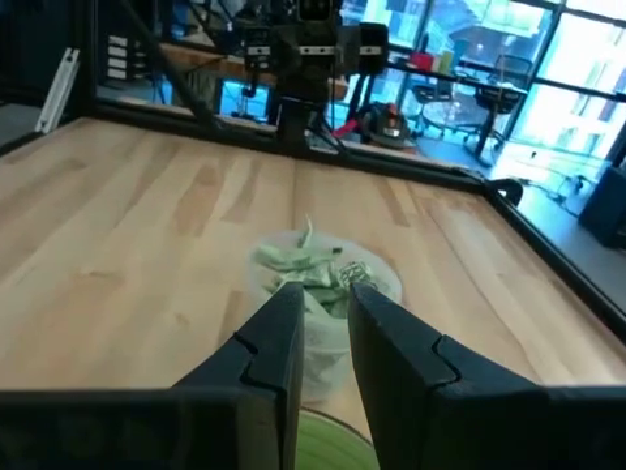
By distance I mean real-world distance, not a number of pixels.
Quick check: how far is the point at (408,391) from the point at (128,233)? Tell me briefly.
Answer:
41.0 centimetres
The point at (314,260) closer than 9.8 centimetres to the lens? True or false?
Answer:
False
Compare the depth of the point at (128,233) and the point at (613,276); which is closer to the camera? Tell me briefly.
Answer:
The point at (128,233) is closer to the camera.
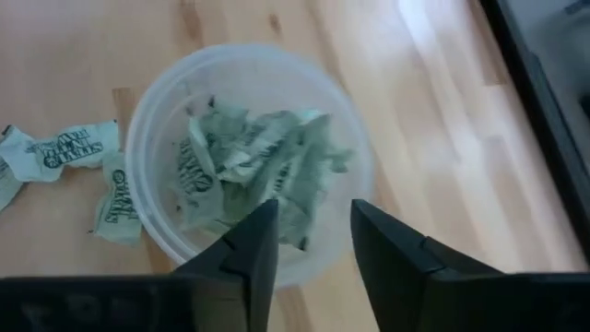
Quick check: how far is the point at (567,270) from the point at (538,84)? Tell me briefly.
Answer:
20.1 centimetres
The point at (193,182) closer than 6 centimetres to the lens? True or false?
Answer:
False
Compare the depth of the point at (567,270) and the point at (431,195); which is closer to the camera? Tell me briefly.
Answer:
The point at (431,195) is closer to the camera.
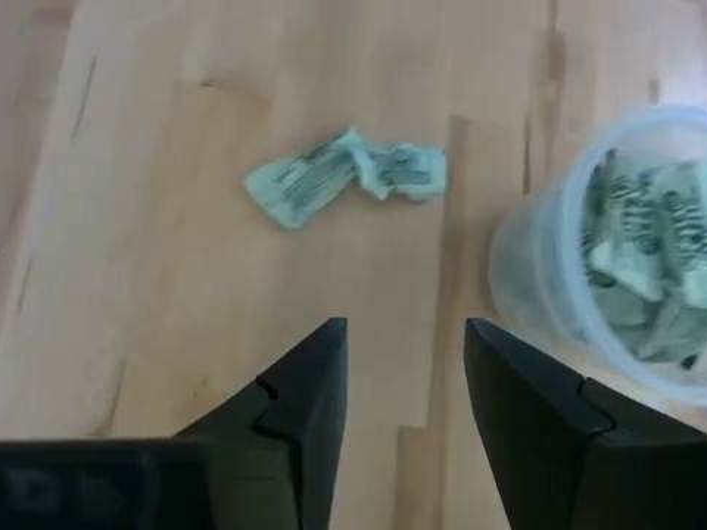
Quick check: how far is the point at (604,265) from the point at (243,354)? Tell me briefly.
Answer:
14.6 centimetres
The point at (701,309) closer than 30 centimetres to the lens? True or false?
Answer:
True
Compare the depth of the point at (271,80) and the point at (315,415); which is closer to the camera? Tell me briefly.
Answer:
The point at (315,415) is closer to the camera.
